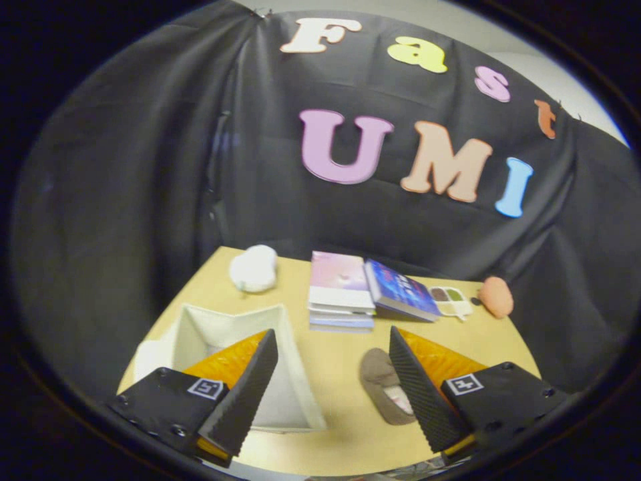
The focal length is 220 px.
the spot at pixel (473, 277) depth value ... 87.6 centimetres
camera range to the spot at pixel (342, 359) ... 40.6 centimetres
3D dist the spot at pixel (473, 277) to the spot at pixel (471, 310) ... 38.9 centimetres
